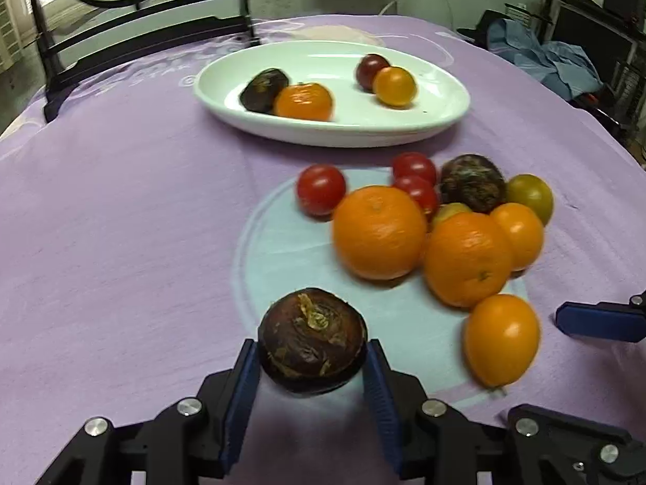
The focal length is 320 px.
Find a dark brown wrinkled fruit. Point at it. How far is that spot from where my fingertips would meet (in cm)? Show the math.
Where the fingertips would meet: pixel (309, 349), depth ≈ 13.1 cm
Dark brown wrinkled fruit: pixel (311, 338), depth ≈ 10.9 cm
Forward = object depth - fingertip depth = 10.9 - 13.1 = -2.2 cm
Right of the fingertips ≈ 0.1 cm
Down from the fingertips ≈ -1.0 cm
Total distance = √(forward² + right² + down²) = √((-2.2)² + 0.1² + (-1.0)²) = 2.4 cm
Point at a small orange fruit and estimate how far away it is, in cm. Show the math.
Location: (378, 224)
Edge pixels: (332, 233), (426, 233)
Apparent size = 426 - 332 = 94 px
Actual size ≈ 4.3 cm
Distance from the camera = focal length × actual size / apparent size = 320 × 4.3 / 94 = 14.6 cm
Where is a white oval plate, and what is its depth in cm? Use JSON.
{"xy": [326, 62], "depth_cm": 32.7}
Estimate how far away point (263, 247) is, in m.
0.17
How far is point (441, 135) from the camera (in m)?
0.24
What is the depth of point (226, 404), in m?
0.08
